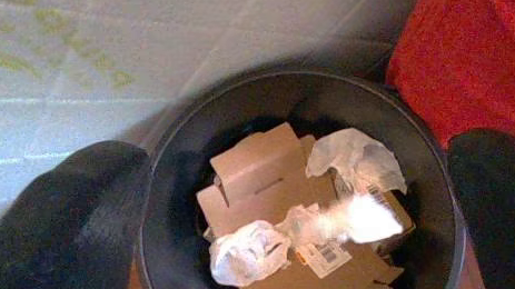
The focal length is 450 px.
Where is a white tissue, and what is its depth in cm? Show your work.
Position in the image: (363, 162)
Edges: (314, 146), (404, 179)
Apparent size = sqrt((404 - 314)**2 + (179 - 146)**2) = 96 px
Physical size ~ 10.2 cm
Depth = focal length * physical size / apparent size = 450 * 10.2 / 96 = 47.8 cm
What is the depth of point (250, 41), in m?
0.369
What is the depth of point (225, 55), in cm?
37.5
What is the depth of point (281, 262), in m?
0.482
